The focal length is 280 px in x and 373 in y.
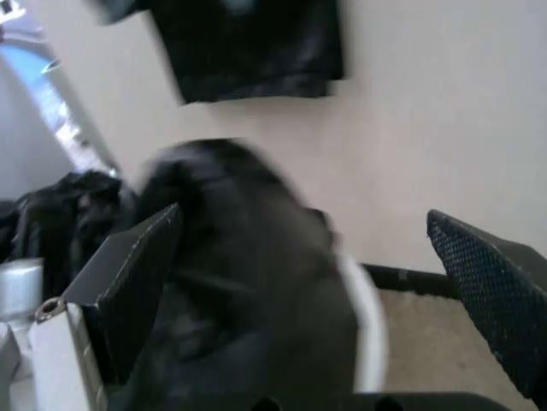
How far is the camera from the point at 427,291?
601 millimetres

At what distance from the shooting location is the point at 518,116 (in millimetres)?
370

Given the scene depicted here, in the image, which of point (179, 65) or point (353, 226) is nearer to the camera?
point (179, 65)

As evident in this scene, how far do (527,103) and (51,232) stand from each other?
3.709 feet

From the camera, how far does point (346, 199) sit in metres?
0.570

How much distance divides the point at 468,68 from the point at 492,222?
22.1 cm

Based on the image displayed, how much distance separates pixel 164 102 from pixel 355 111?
418mm

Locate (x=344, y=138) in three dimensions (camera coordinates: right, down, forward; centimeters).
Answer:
(13.9, -9.5, 50.0)

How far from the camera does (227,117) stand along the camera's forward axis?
580 mm

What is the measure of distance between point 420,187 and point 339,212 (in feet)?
0.535

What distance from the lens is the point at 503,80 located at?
13.98 inches

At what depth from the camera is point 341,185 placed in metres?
0.557

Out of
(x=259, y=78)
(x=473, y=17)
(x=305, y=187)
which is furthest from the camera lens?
(x=305, y=187)

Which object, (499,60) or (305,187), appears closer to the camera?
(499,60)

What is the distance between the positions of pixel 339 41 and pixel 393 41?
3.29 inches

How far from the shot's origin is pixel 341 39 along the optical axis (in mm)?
365

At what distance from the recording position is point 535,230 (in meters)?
0.443

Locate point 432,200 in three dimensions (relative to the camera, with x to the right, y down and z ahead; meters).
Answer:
(0.295, -0.010, 0.492)

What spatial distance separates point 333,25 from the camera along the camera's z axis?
35.4cm

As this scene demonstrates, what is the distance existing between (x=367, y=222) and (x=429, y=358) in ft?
0.759

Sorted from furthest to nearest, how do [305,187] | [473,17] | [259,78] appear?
[305,187] > [259,78] > [473,17]

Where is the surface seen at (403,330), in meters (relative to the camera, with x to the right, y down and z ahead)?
(0.289, 0.196, 0.583)

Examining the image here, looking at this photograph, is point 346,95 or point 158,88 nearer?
point 346,95
